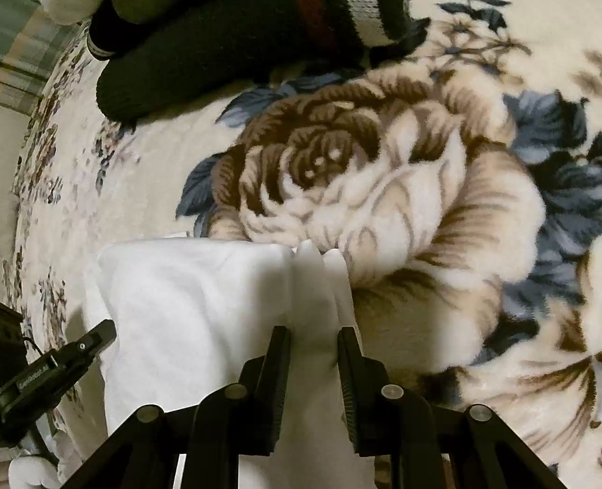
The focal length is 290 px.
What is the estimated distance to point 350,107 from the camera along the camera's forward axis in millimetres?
145

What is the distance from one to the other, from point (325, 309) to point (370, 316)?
2.5 cm

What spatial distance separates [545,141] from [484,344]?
0.104m

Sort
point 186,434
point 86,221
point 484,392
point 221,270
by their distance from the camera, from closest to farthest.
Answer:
point 186,434
point 484,392
point 221,270
point 86,221

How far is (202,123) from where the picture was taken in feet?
0.658

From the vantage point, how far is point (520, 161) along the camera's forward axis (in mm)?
105

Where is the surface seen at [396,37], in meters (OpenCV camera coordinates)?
(0.048, -0.111, 0.120)

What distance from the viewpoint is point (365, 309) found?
135mm

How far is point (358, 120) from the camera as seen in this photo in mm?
142

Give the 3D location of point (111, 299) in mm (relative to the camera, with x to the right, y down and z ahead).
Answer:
(-146, 39, 186)

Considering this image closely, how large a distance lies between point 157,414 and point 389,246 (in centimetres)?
11.6

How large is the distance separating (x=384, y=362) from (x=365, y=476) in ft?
0.214

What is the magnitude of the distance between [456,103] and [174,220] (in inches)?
7.68

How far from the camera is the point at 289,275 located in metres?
0.131

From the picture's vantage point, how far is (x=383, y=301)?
0.131 meters

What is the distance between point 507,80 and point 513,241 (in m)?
0.089

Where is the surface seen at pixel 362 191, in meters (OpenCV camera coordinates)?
(0.030, -0.026, 0.140)

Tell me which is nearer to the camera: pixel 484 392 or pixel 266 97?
pixel 484 392

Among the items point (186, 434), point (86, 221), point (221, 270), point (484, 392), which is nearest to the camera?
point (186, 434)

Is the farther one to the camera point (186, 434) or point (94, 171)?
point (94, 171)

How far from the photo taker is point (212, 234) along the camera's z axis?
181 millimetres

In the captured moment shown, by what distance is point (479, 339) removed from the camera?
10.7 cm

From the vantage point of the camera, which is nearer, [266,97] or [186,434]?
[186,434]
